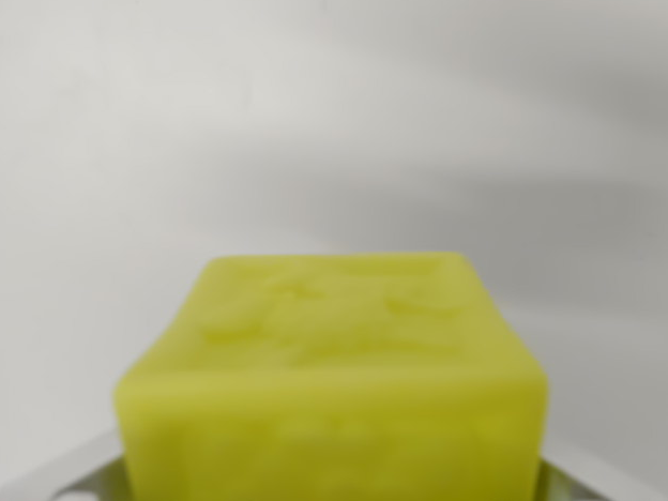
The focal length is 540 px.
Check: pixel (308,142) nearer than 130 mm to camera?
no
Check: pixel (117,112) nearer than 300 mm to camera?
yes
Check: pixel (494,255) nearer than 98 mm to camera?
no
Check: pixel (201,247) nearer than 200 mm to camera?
no
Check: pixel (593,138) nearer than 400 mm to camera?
yes
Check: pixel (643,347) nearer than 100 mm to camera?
no
